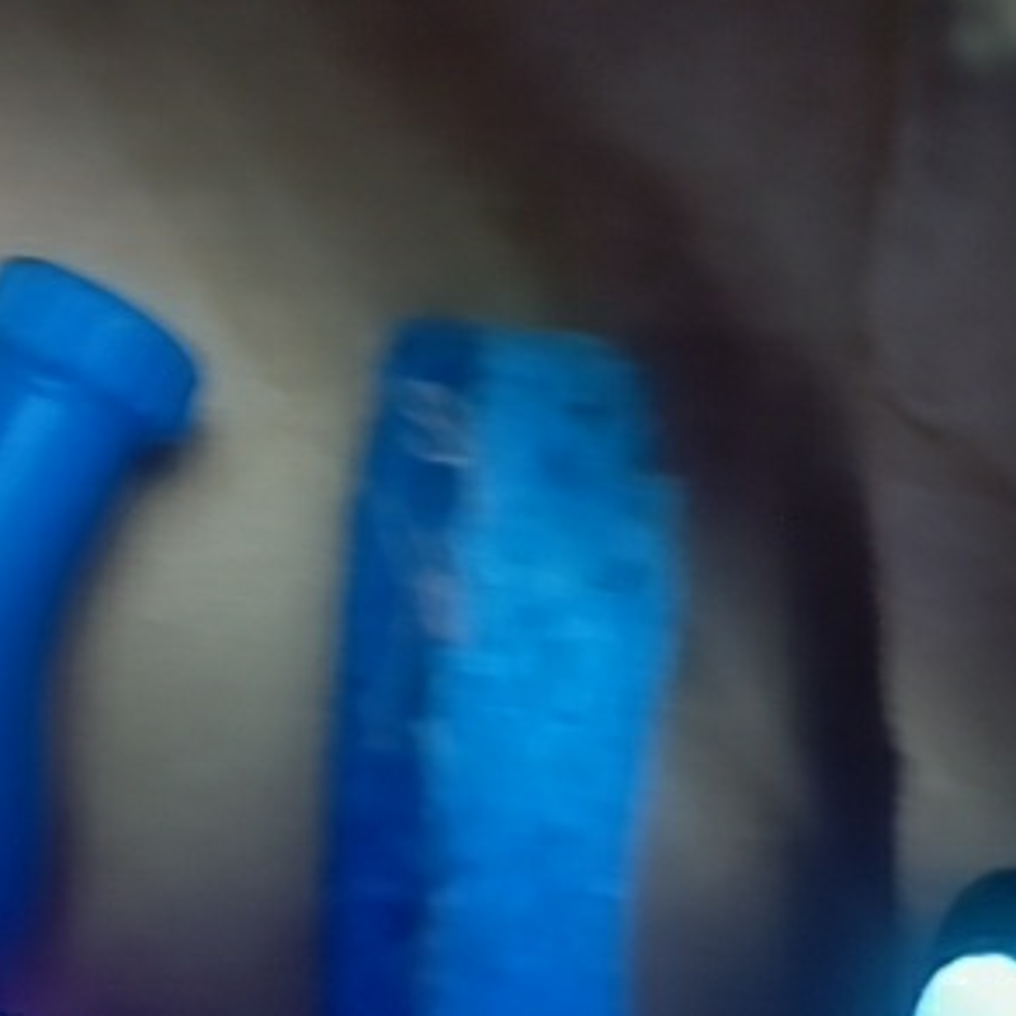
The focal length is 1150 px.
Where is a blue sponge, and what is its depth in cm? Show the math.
Location: (511, 601)
Edge pixels: (330, 817), (634, 843)
Span in pixels = √((634 - 330)² + (843 - 817)²) = 305 px
Real span ≈ 2.2 cm
Depth = focal length · real span / span in pixels = 1150 · 2.2 / 305 = 8.3 cm
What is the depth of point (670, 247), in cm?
10.1
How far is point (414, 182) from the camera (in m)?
0.098
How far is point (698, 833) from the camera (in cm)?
10.2
